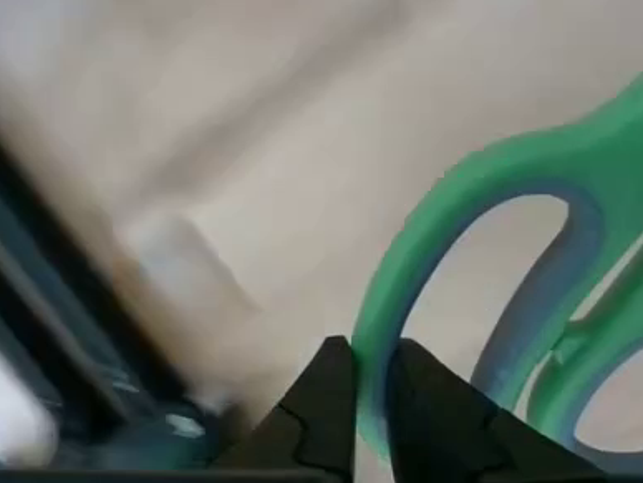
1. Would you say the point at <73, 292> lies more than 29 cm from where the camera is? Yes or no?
no
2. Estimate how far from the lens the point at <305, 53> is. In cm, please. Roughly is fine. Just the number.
17
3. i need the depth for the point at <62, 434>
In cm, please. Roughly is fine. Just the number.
22
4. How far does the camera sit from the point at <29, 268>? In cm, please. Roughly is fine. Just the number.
22
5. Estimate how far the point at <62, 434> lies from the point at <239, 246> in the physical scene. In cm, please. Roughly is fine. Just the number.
12
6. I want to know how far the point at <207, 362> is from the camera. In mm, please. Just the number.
223
